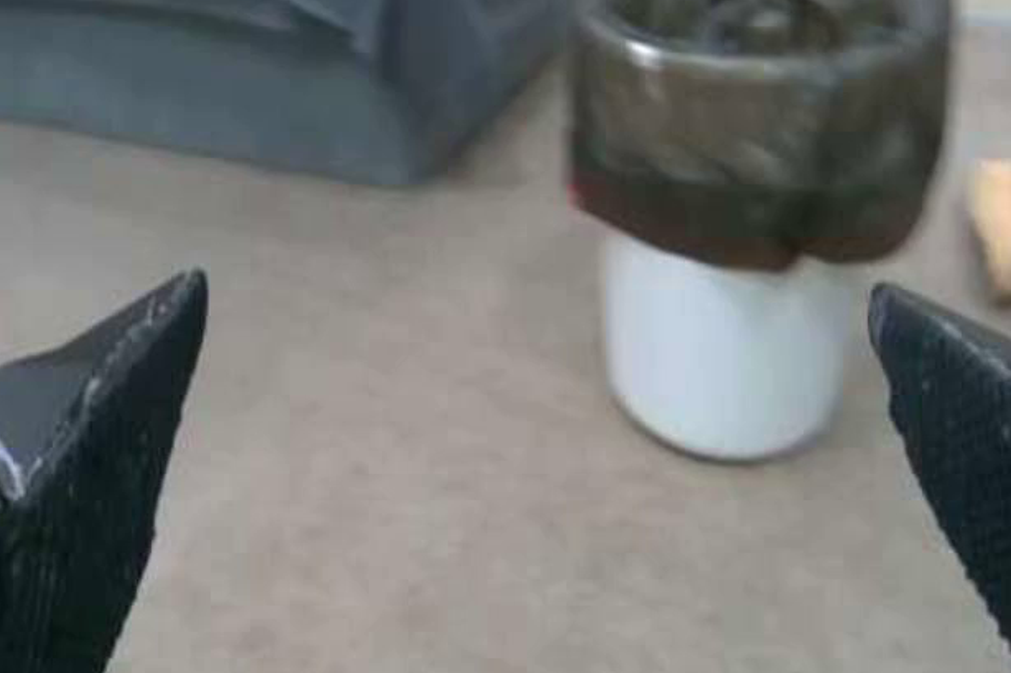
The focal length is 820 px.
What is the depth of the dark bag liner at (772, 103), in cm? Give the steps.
Actual span ≈ 24.8 cm
Opposite edges: (572, 84), (944, 121)
Span in pixels = √((944 - 572)² + (121 - 84)²) = 374 px
Depth = focal length · actual span / span in pixels = 820 · 24.8 / 374 = 54.4 cm
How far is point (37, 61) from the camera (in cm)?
130.5
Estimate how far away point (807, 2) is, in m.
0.681
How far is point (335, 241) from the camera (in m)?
0.984
